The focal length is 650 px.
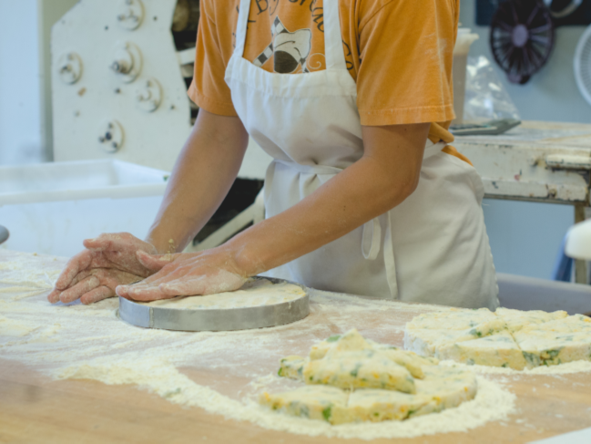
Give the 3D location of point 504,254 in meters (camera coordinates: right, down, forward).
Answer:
(1.78, 0.28, 5.47)

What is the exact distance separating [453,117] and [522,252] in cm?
453

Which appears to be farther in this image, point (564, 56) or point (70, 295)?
point (564, 56)

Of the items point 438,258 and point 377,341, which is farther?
point 438,258

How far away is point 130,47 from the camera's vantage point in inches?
111

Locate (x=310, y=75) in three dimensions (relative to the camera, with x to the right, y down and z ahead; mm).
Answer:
(28, -283, 1246)

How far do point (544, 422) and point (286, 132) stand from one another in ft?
2.64

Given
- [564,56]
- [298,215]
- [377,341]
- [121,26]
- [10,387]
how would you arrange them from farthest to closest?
[564,56] → [121,26] → [298,215] → [377,341] → [10,387]

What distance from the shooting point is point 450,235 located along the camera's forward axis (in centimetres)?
138

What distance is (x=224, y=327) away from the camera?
3.40 ft

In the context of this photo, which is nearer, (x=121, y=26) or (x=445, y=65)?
(x=445, y=65)

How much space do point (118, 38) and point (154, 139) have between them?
1.54ft

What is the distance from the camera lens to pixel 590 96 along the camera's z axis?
15.9 feet

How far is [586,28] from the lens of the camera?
481cm

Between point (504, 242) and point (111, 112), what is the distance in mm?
3669

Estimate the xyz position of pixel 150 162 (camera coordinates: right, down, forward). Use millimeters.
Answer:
(-652, -267, 2921)

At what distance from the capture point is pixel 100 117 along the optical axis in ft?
9.86

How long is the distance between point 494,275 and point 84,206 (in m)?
1.43

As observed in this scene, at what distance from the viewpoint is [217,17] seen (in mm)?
1440

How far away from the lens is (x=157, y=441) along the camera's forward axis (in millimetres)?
671

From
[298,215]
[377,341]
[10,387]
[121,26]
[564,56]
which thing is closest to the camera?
[10,387]

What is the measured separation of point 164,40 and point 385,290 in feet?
5.84

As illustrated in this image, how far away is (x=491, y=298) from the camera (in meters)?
1.46
